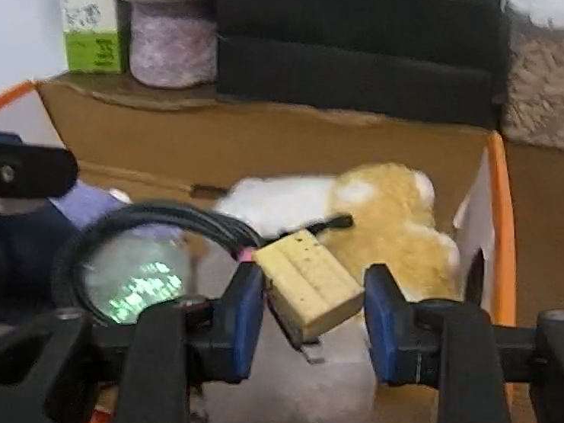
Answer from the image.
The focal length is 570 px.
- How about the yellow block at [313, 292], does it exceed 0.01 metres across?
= yes
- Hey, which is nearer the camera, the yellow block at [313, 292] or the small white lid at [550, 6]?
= yellow block
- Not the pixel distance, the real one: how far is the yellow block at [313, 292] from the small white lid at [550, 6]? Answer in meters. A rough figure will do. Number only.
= 0.36
